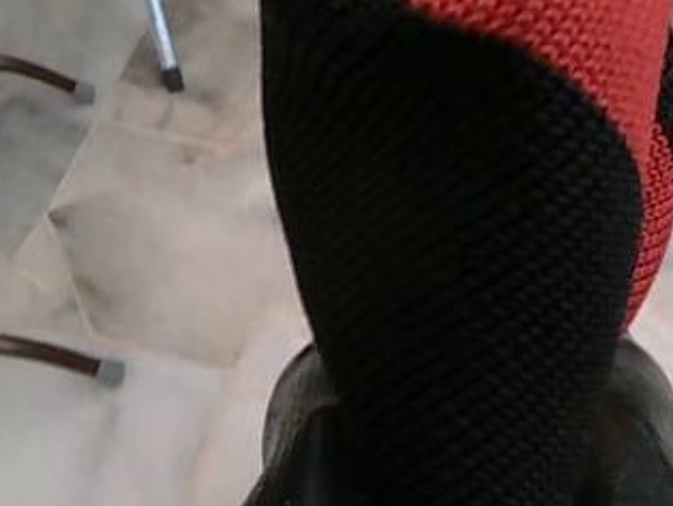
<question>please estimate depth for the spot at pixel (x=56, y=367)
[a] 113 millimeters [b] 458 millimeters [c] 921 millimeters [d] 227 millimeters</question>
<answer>c</answer>
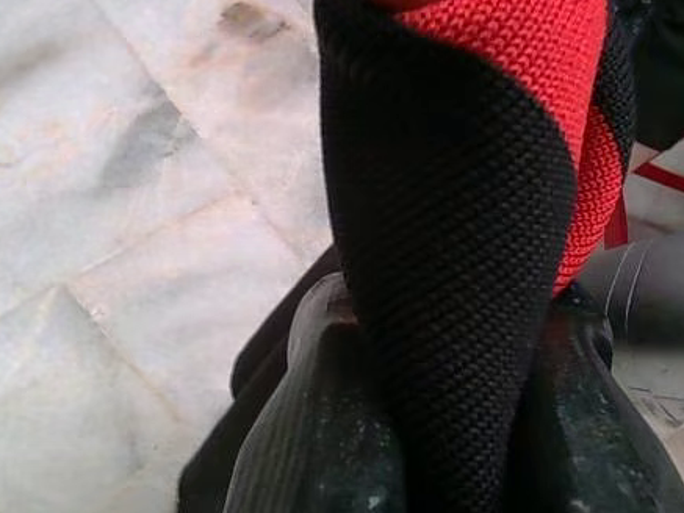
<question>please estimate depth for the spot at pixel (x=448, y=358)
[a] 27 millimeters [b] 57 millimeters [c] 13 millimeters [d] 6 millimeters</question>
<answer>b</answer>
